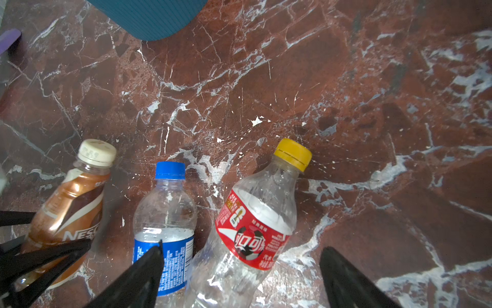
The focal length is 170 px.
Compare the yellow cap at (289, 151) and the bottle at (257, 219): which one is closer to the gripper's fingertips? the bottle
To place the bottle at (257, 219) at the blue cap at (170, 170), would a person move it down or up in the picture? up
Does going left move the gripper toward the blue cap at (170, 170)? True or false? true
